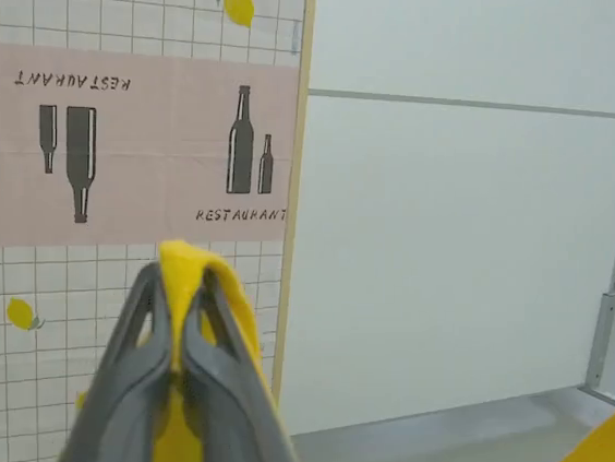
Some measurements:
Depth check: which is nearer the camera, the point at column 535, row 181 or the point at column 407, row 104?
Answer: point at column 407, row 104
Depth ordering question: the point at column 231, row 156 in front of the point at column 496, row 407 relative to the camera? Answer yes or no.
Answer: Yes
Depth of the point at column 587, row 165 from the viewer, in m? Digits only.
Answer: 1.66
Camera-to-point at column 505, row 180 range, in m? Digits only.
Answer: 1.51
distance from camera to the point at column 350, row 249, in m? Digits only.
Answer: 1.30
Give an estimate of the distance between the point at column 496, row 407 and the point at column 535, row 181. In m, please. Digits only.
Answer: 0.70
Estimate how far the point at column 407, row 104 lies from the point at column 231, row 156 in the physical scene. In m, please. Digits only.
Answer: 0.54
